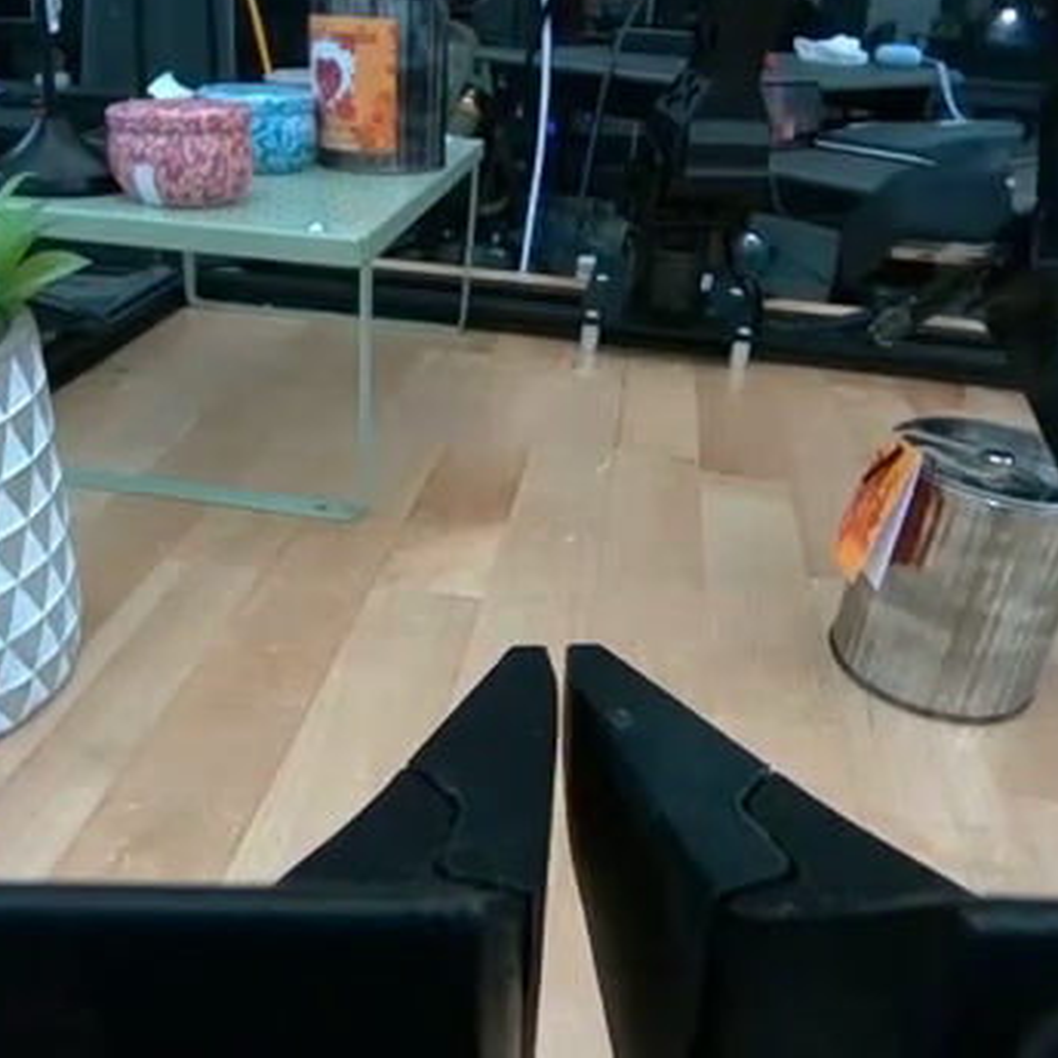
Q: To reach the pink speckled round candle from the image centre, should the gripper move away from or towards the image's left edge?
A: towards
Q: If only the right half of the picture were blacked out, would the pink speckled round candle be mostly blacked out too?
A: no
